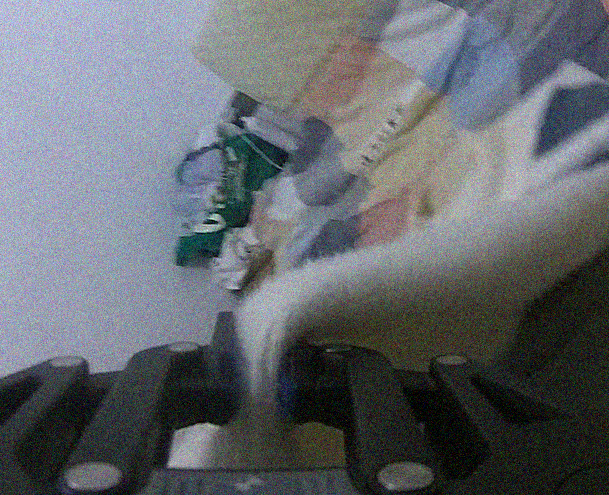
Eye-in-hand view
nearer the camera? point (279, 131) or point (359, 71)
point (359, 71)

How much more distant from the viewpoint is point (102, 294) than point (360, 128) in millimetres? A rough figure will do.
516

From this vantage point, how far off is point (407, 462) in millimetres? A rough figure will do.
65

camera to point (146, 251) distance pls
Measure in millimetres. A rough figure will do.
1639

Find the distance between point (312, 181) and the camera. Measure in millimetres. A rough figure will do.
1112

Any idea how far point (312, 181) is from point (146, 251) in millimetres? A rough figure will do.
750

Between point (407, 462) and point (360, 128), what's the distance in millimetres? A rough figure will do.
978

